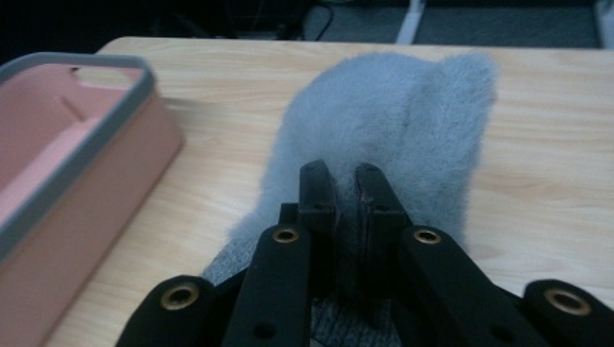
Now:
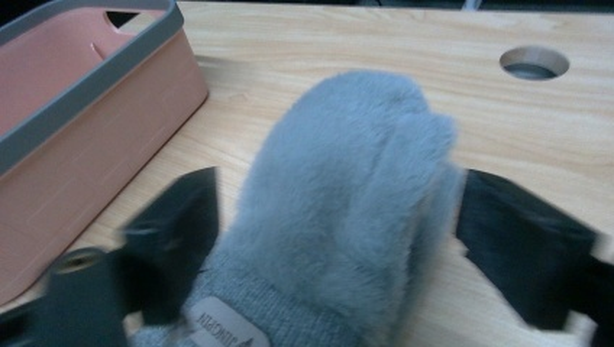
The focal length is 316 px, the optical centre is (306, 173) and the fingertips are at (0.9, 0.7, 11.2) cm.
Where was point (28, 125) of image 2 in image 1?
[29, 206]
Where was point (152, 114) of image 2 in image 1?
[136, 170]
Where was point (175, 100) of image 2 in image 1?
[155, 152]
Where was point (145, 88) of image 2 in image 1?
[128, 148]
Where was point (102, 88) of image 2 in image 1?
[91, 159]
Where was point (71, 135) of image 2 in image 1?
[66, 205]
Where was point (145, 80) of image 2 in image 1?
[128, 141]
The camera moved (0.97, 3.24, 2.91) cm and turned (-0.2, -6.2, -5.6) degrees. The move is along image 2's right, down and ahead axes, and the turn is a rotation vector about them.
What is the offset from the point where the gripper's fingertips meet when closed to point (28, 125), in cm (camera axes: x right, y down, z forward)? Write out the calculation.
In image 1: (29, 206)
Lens distortion: small
With the camera's turn undone = (29, 206) rotated by (0.2, 6.2, 5.6) degrees = (83, 179)
Shift in x = 83 - 28 = 55 px
Pixels from centre = 83 - 306 = -223 px
Depth = (focal length * move right - pixels from centre * move ahead) / shift = (316 * 0.97 - (-223) * 2.91) / 55 = (306.52 - (-648.93)) / 55 = 955.45 / 55 = 17.4 cm
Right of the camera: about -15.5 cm
Down from the camera: about -2.7 cm
Offset = (right, down, depth) - fingertips = (-15.5, -2.7, 17.4) - (0.9, 0.7, 11.2) = (-16.4, -3.4, 6.2) cm
Would closing now pinch that exact spot? no
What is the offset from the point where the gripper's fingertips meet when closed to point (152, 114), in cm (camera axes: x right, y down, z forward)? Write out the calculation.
In image 1: (136, 170)
Lens distortion: small
With the camera's turn undone = (136, 170) rotated by (0.2, 6.2, 5.6) degrees = (179, 155)
Shift in y = 155 - 114 = 41 px
Pixels from centre = 155 - 173 = -18 px
Depth = (focal length * move down - pixels from centre * move ahead) / shift = (316 * 3.24 - (-18) * 2.91) / 41 = (1023.84 - (-52.38)) / 41 = 1076.22 / 41 = 26.2 cm
Right of the camera = (x - centre x) * depth / focal length = (152 - 306) * 26.2 / 316 = -12.8 cm
Down from the camera = (y - centre y) * depth / focal length = (114 - 173) * 26.2 / 316 = -4.9 cm
Offset = (right, down, depth) - fingertips = (-12.8, -4.9, 26.2) - (0.9, 0.7, 11.2) = (-13.7, -5.6, 15.0) cm
Would closing now pinch that exact spot? no
